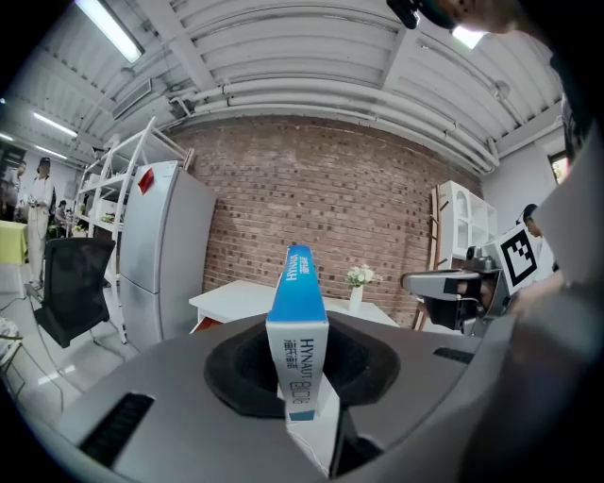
Q1. What's the range from the camera to the surface at <335, 151>? Give it in m.
A1. The distance from the camera to the surface at <335, 151> is 1.28 m.

Q2. Which sits further from the lens, the surface at <181, 255> or the surface at <213, 283>?
A2. Comparing the surface at <181, 255> and the surface at <213, 283>, the more distant object is the surface at <213, 283>.

Q3. What's the camera's distance to the surface at <204, 300>? Give it in m.
A3. The image puts the surface at <204, 300> at a depth of 0.68 m.

Q4. Could you estimate how far the surface at <393, 208> is from the camera? Give it in m.
A4. The distance between the lens and the surface at <393, 208> is 1.24 m.

Q5. Estimate the camera's range to the surface at <318, 215>. Give it in m.
A5. From the viewpoint of this photo, the surface at <318, 215> is 1.24 m away.

